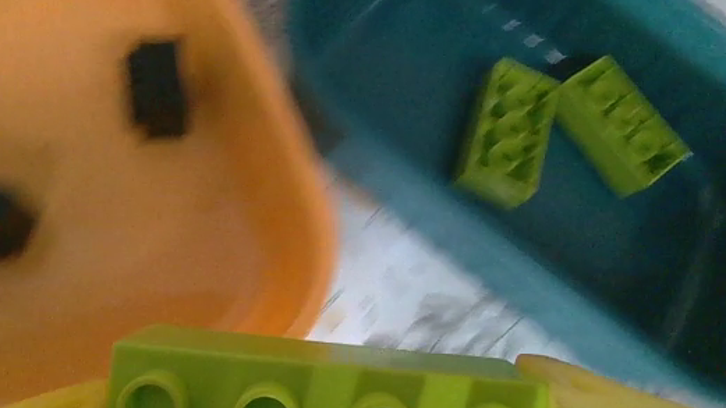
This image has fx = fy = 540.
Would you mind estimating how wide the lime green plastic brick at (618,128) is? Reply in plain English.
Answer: Something like 40 mm.
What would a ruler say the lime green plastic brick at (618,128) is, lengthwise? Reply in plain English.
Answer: It measures roughly 63 mm.
